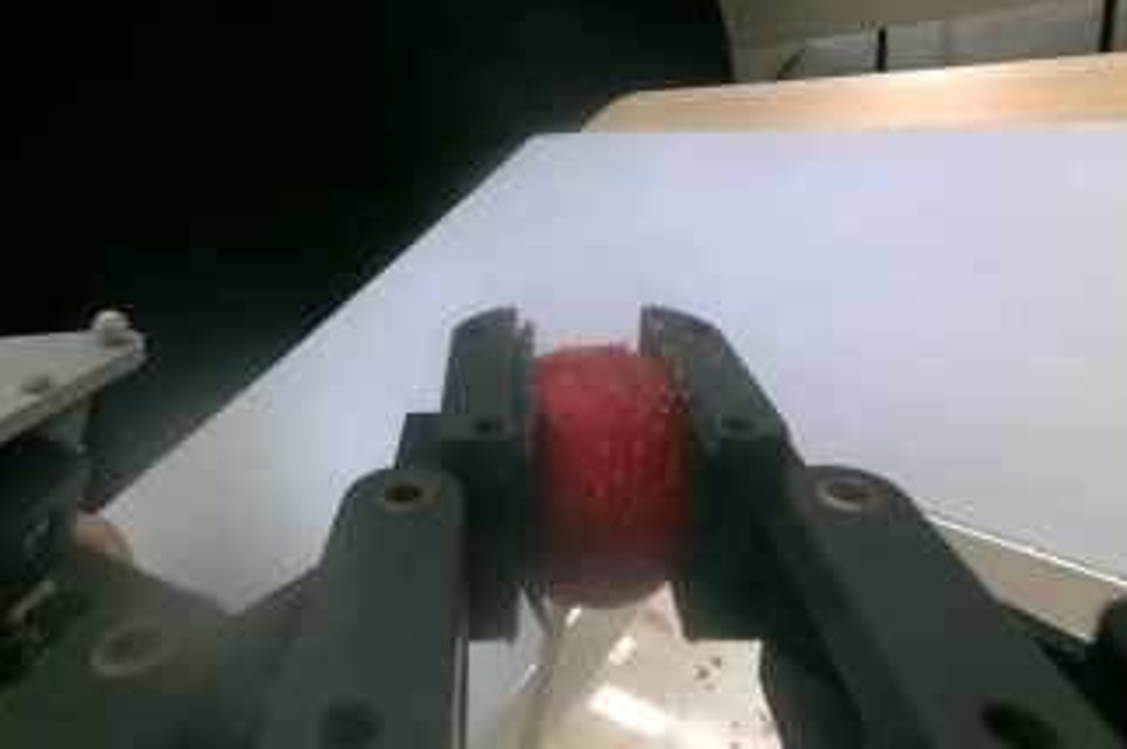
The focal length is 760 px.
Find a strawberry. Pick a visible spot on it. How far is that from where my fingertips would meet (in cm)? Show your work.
Where the fingertips would meet: pixel (570, 372), depth: about 11.2 cm
Strawberry: pixel (610, 477), depth: about 8.3 cm
Ahead = object depth - fingertip depth = 8.3 - 11.2 = -2.9 cm
Right of the fingertips: about 0.2 cm
Down from the fingertips: about 1.0 cm
Distance = sqrt(ahead^2 + right^2 + down^2) = sqrt((-2.9)^2 + 0.2^2 + 1.0^2) = 3.1 cm
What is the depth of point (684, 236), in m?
0.403
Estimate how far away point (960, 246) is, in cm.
30.7
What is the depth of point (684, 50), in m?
1.225
